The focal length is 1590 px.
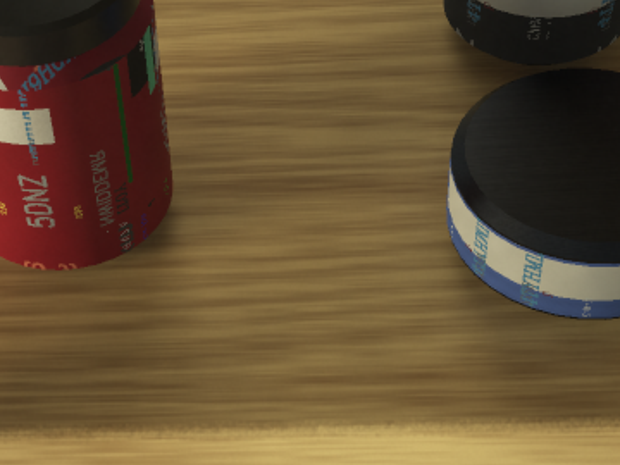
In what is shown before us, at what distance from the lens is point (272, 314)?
1.663 ft

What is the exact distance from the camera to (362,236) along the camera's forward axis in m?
0.529

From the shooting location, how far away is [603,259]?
1.572 feet

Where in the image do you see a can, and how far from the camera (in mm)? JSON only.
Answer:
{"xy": [586, 193], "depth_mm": 492}

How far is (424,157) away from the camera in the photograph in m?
0.553

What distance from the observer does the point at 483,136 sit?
51.0 centimetres

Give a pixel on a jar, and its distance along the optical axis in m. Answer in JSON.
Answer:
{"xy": [52, 107], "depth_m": 0.460}

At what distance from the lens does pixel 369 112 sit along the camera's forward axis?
569 mm

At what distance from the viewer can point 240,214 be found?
0.536m

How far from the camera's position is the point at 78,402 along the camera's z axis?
0.484m
